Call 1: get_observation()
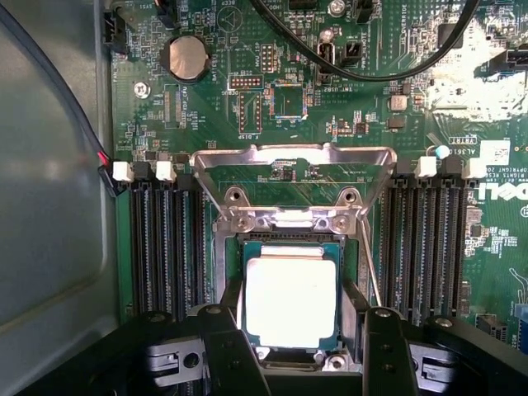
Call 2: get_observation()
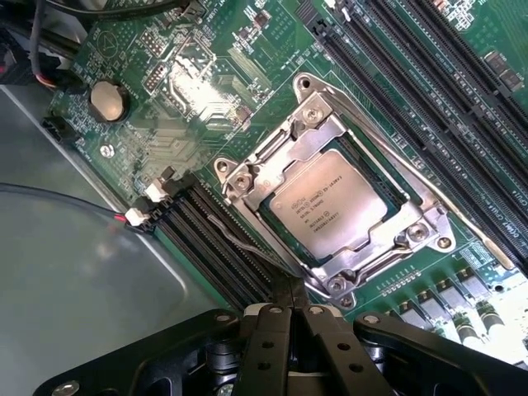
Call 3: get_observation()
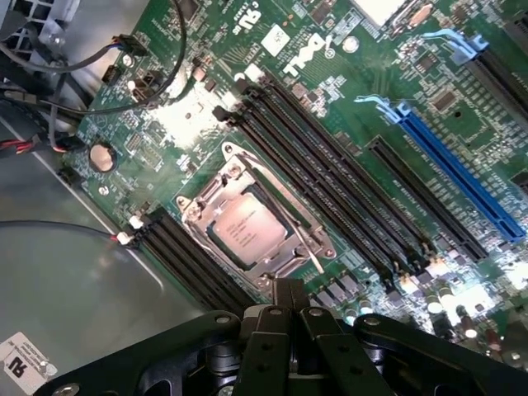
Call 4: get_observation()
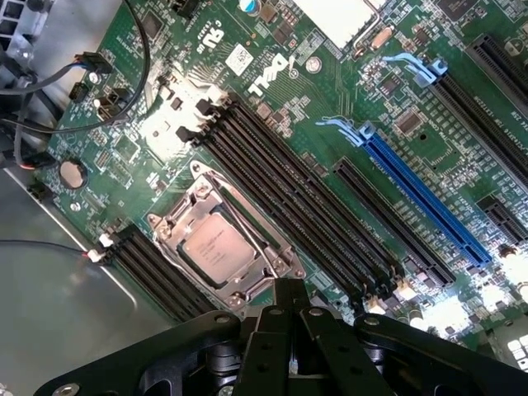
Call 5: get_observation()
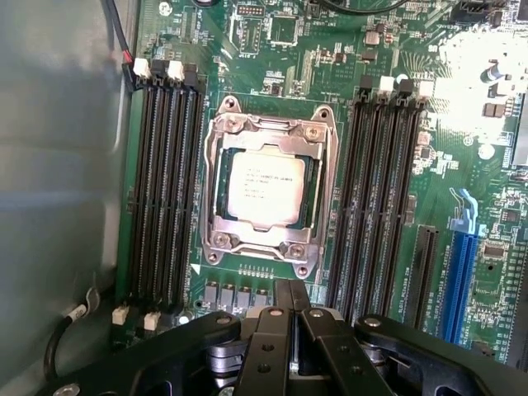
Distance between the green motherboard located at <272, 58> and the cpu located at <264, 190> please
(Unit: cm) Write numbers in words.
Eight centimetres.
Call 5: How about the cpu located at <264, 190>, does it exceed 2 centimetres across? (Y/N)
Y.
